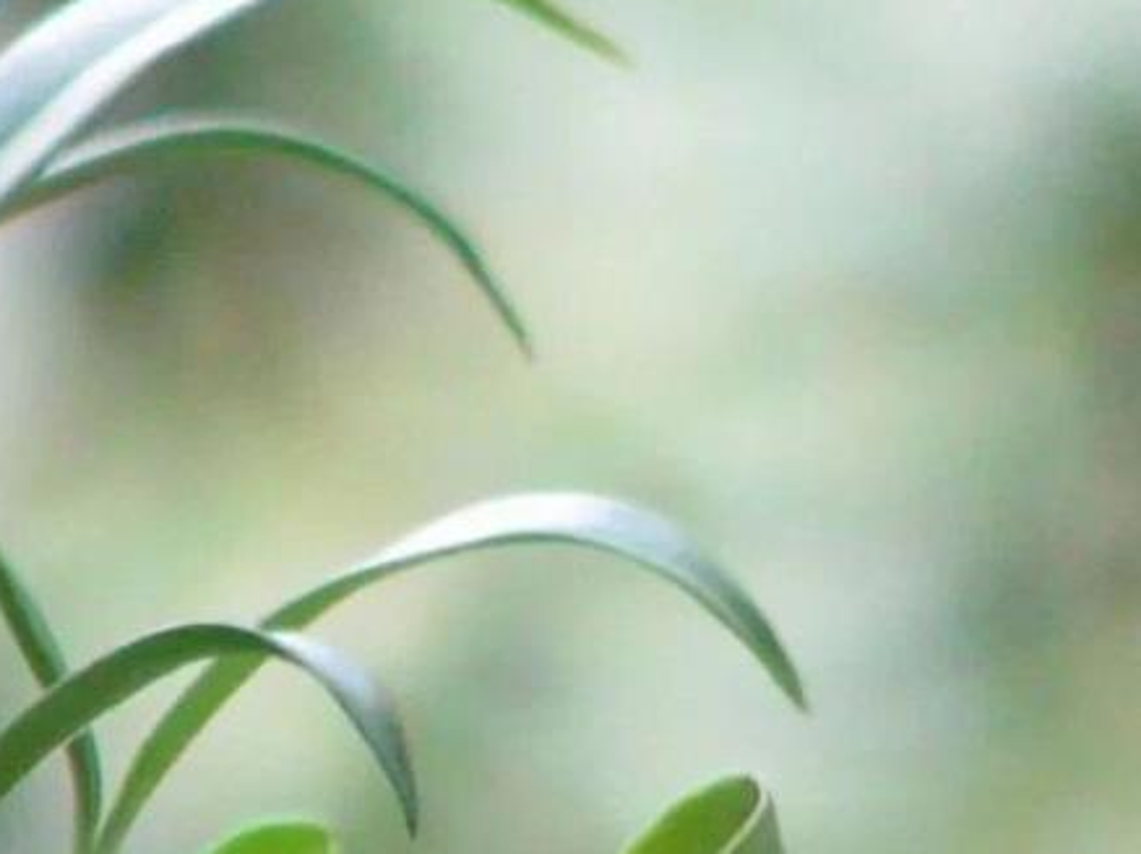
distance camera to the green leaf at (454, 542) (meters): 0.384
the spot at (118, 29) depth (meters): 0.428
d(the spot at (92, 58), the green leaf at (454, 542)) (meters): 0.070
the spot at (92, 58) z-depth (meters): 0.426
